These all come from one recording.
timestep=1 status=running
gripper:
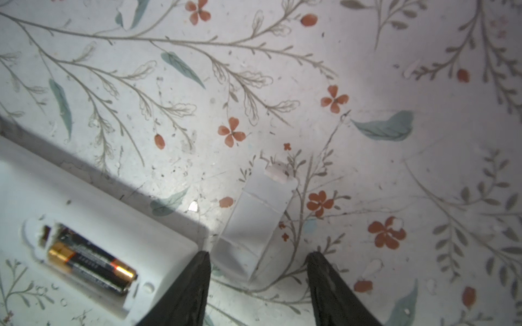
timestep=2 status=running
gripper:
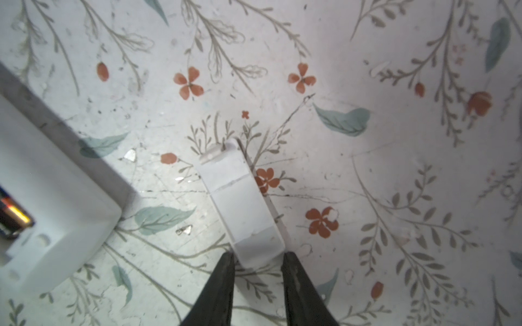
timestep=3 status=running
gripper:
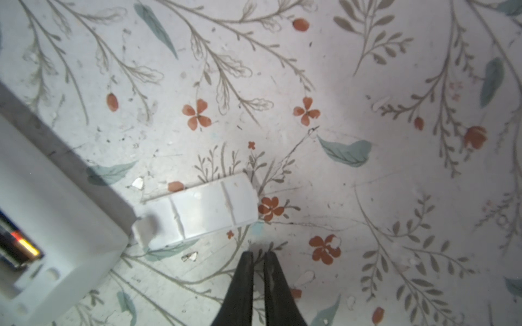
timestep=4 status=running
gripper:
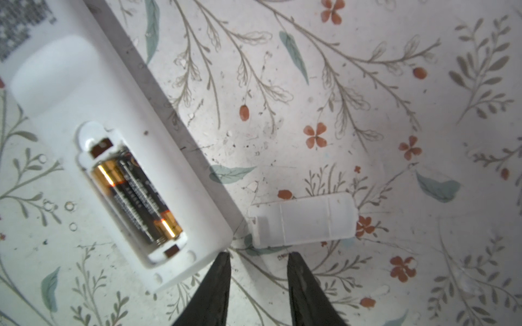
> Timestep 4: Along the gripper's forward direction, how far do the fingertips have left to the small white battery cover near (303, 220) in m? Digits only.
0.019
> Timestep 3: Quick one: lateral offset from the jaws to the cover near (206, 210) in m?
0.026 left
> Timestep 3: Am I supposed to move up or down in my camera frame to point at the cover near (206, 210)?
up
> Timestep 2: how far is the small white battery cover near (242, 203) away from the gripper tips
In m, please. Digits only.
0.030
